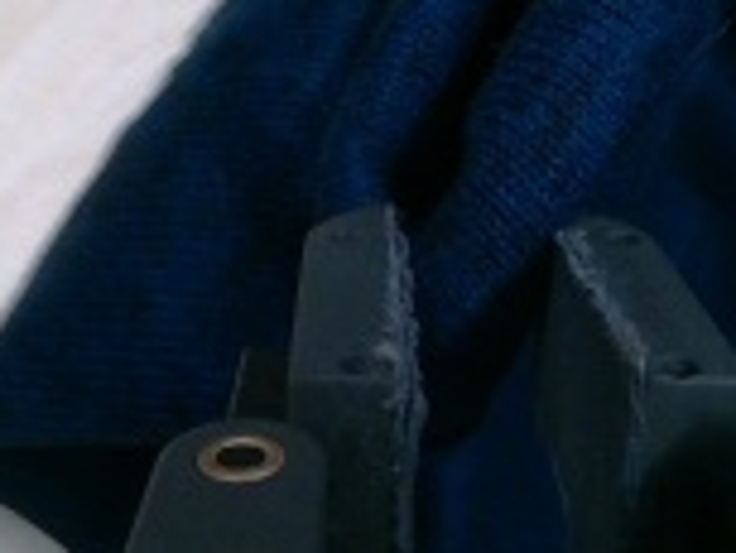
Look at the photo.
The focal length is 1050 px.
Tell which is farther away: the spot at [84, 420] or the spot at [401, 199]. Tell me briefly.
the spot at [84, 420]

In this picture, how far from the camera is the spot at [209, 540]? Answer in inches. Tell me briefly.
Close to 2.6 inches.

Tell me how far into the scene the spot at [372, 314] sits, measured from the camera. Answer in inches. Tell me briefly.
Looks like 3.4 inches.

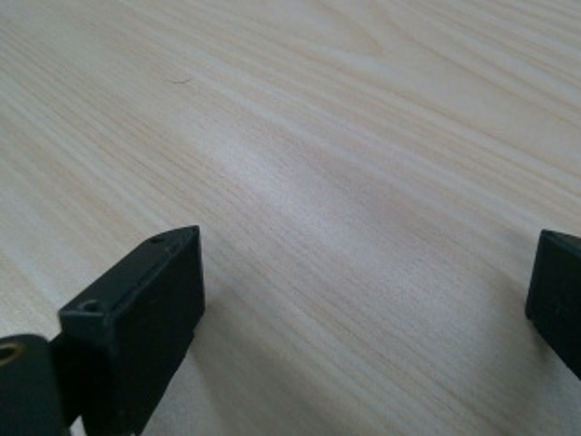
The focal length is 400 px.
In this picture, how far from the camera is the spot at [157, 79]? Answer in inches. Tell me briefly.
Close to 5.8 inches.

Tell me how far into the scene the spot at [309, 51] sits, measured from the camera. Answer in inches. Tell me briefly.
Looks like 5.8 inches.

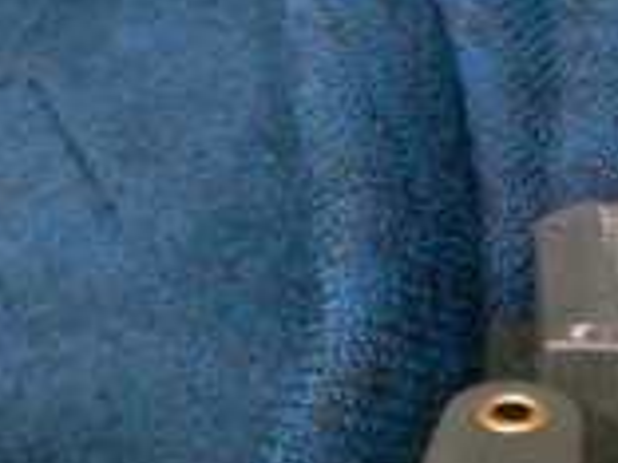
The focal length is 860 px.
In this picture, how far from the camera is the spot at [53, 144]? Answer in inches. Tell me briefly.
Close to 4.7 inches.

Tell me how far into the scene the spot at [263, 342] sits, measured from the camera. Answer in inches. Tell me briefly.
Looks like 3.9 inches.

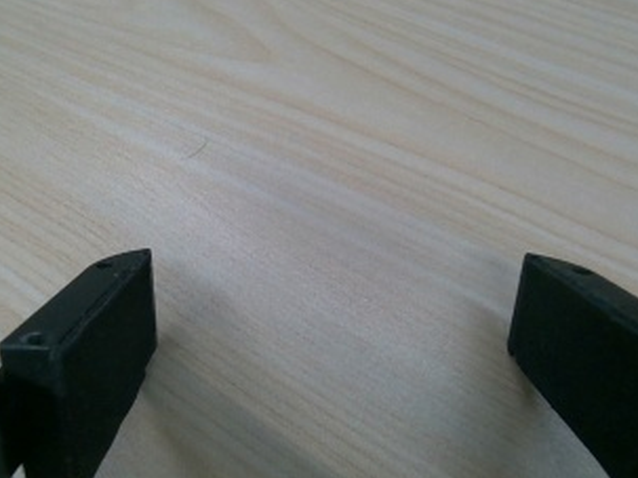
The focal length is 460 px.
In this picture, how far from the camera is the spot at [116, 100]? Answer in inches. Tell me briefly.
Close to 5.4 inches.

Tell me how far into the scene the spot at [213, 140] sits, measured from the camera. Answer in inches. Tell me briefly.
Looks like 5.1 inches.

